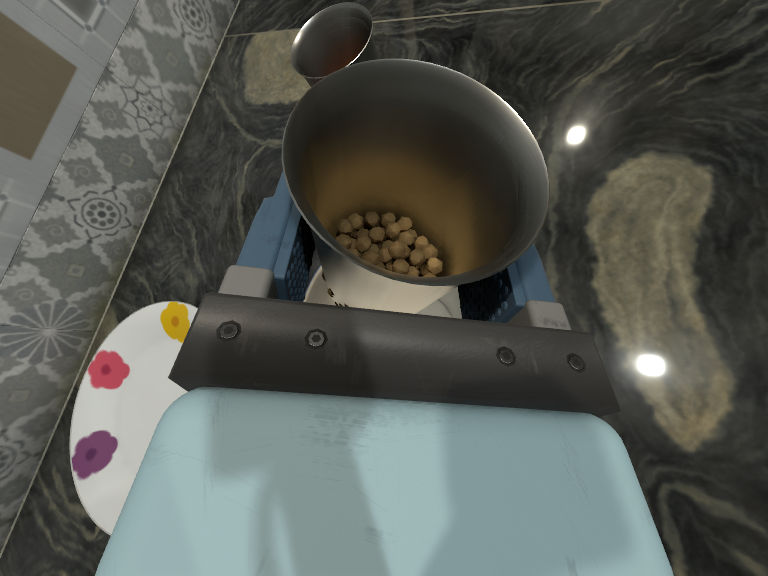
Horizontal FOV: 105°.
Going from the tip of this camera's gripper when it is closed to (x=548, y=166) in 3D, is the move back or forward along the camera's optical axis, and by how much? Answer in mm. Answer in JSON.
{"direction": "forward", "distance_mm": 131}

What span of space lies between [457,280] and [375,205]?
0.09 m

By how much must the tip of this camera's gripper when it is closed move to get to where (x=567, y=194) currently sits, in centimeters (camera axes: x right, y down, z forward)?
(14.9, -4.7, 12.1)

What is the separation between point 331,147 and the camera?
102 millimetres

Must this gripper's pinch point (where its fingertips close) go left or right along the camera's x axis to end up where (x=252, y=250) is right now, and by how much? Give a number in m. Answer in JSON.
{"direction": "left", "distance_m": 0.040}

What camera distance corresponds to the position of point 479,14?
1.039 feet

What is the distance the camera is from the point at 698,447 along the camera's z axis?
0.19 meters

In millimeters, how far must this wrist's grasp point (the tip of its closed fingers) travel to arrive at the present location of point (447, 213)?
26

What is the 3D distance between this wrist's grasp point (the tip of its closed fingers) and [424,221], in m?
0.03

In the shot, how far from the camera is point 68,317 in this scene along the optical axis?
14.01 inches

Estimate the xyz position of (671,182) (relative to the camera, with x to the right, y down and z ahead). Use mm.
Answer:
(221, -81, 228)

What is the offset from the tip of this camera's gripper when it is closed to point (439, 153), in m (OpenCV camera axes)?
(0.017, -0.021, -0.011)

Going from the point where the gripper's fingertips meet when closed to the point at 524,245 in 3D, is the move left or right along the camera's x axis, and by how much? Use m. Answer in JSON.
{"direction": "right", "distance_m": 0.032}

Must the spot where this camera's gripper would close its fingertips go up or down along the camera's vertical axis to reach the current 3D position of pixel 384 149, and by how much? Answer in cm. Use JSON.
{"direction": "up", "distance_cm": 2.4}

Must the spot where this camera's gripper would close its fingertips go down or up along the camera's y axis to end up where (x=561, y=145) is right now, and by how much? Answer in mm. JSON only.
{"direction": "up", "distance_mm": 93}

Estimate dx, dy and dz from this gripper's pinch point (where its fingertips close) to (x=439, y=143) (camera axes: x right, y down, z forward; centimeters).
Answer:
(1.7, -2.3, -1.4)

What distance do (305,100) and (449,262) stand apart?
0.09 m

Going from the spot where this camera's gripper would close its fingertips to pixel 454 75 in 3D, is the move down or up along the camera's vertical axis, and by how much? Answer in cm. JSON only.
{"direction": "up", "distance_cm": 3.5}

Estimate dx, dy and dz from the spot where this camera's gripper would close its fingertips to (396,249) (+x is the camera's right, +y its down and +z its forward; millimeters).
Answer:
(1, 14, 7)

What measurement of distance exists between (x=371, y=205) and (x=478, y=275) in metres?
0.09
